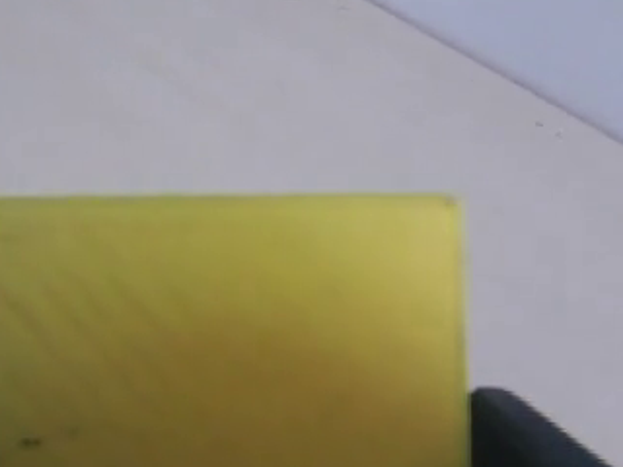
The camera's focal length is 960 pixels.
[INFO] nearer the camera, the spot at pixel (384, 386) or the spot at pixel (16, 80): The spot at pixel (384, 386)
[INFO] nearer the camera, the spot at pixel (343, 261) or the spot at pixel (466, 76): The spot at pixel (343, 261)
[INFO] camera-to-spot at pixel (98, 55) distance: 493 mm
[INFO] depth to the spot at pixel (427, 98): 488 mm
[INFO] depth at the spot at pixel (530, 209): 466 mm
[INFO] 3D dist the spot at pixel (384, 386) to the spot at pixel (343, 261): 14 mm
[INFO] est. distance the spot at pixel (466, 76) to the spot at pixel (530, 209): 77 mm
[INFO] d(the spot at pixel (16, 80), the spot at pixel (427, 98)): 212 mm
